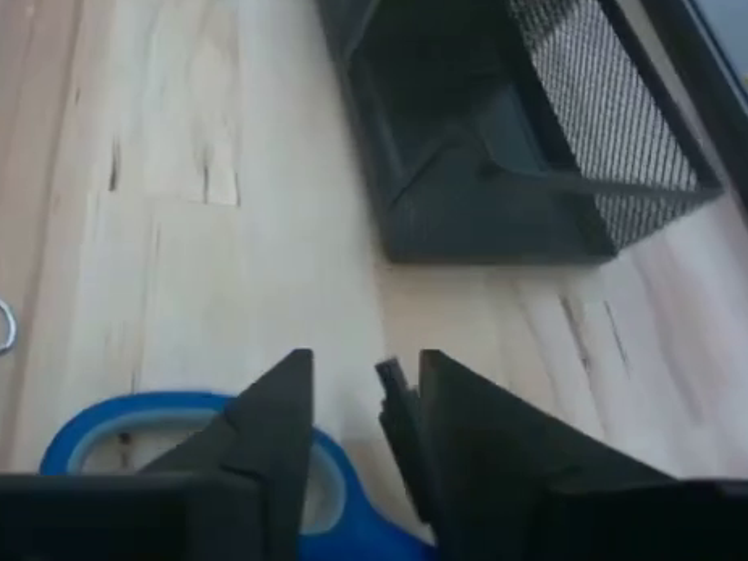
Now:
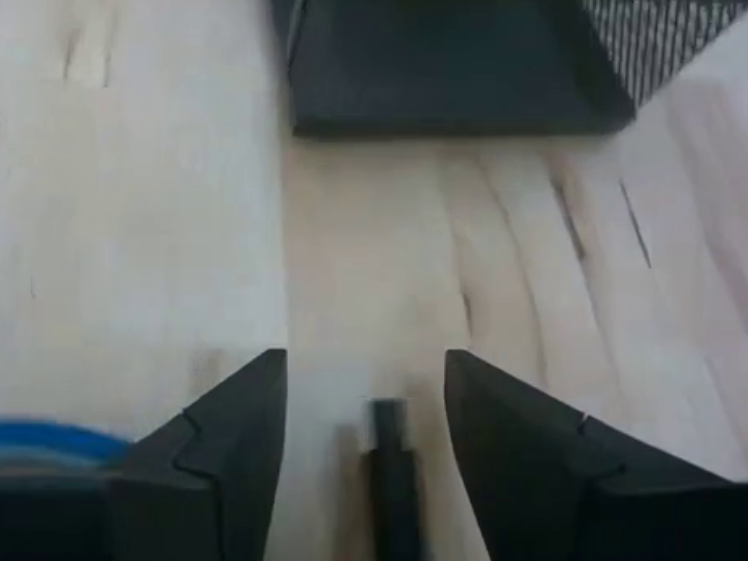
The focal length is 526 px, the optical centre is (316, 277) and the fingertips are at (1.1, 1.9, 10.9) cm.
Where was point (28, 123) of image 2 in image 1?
[181, 237]
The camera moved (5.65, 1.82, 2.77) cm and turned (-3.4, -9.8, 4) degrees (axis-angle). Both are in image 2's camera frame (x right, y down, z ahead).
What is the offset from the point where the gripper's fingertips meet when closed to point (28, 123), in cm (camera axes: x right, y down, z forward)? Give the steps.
Match in image 1: (181, 237)
Lens distortion: small
With the camera's turn undone = (181, 237) rotated by (3.4, 9.8, -4) degrees = (270, 213)
Parallax in x = 270 - 28 = 242 px
Pixels from centre = 270 - 316 = -46 px
Depth = (focal length × move right - pixels from centre × move ahead) / parallax = (526 × 5.65 - (-46) × 2.77) / 242 = (2971.9 - (-127.42)) / 242 = 3099.32 / 242 = 12.8 cm
Right of the camera = (x - centre x) × depth / focal length = (28 - 316) × 12.8 / 526 = -7.0 cm
Down from the camera = (y - centre y) × depth / focal length = (123 - 277) × 12.8 / 526 = -3.7 cm
Offset = (right, down, depth) - fingertips = (-7.0, -3.7, 12.8) - (1.1, 1.9, 10.9) = (-8.1, -5.6, 1.9) cm
Is that point where the fingertips would close? no
